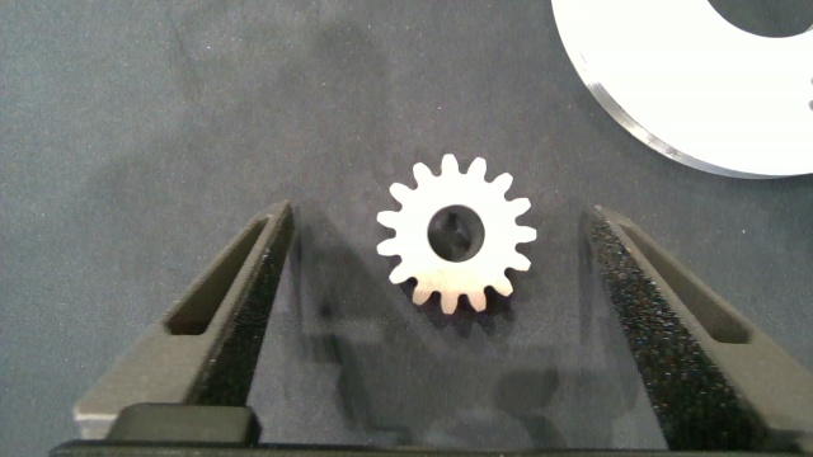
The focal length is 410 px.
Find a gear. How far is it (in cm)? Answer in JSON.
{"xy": [459, 278], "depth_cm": 10.8}
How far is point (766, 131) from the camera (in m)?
0.13
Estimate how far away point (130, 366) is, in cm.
7.0
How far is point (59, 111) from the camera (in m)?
0.13
